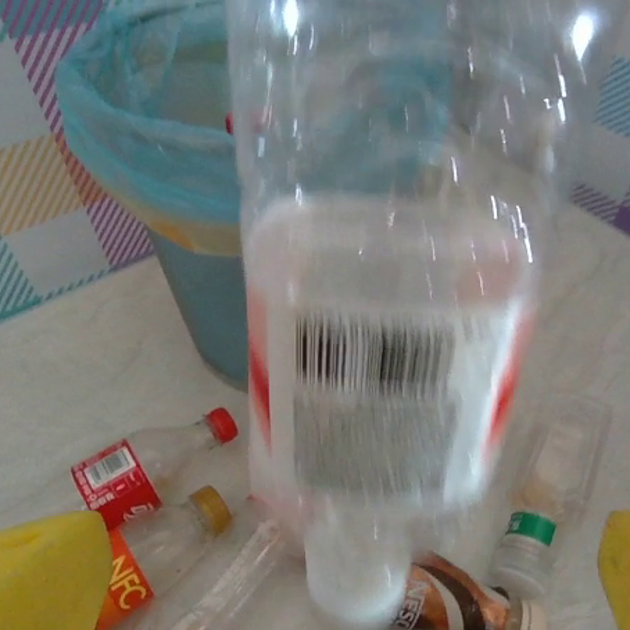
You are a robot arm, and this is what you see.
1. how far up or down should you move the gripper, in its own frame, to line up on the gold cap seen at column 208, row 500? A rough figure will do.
22 cm down
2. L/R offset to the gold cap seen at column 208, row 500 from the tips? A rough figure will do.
11 cm to the left
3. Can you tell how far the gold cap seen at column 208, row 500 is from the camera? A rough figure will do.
42 cm
